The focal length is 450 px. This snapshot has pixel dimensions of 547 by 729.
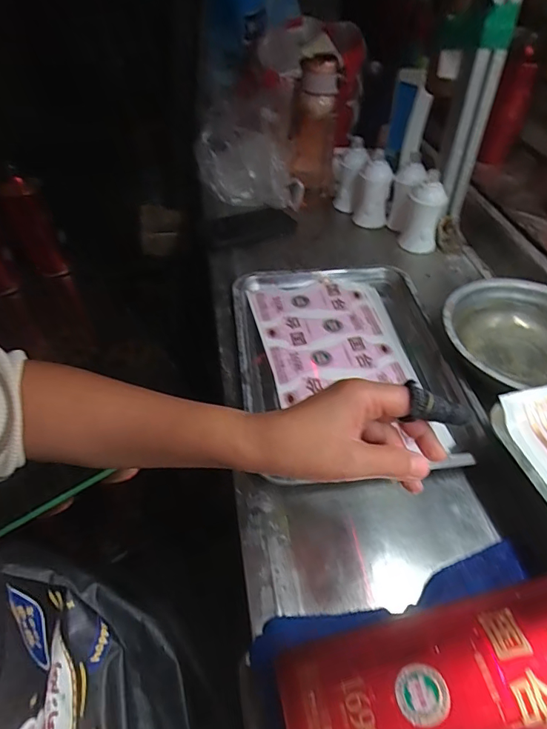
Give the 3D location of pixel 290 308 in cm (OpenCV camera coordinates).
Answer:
(2.5, -7.7, 62.3)

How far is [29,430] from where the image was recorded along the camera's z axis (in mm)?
366

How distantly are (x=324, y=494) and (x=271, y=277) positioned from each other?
1.125 ft

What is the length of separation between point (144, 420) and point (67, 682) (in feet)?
0.558

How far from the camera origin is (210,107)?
3.051 feet

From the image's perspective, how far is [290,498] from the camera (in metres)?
0.424

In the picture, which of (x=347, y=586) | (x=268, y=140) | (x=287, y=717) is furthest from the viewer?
(x=268, y=140)

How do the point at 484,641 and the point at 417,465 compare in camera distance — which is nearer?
the point at 484,641

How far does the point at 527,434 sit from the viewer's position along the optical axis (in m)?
0.399

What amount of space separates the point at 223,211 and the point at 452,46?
44.4 centimetres

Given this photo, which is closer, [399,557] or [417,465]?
[417,465]

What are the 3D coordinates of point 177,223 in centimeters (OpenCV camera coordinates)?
(-21.7, -32.0, 103.2)

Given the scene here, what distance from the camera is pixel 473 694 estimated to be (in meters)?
0.217

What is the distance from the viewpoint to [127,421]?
0.334m

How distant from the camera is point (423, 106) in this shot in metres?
0.824

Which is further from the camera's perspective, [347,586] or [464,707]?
[347,586]

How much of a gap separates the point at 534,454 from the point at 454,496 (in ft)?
0.273

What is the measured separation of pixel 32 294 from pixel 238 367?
65.0cm

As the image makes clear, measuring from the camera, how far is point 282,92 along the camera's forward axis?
0.737 metres

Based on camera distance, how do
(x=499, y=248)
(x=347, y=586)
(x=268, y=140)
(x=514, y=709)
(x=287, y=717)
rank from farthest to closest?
(x=268, y=140) → (x=499, y=248) → (x=347, y=586) → (x=287, y=717) → (x=514, y=709)

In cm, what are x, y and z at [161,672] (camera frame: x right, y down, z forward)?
(-9.6, 26.5, 37.8)

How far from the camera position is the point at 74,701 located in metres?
0.278

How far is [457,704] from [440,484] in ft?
0.768
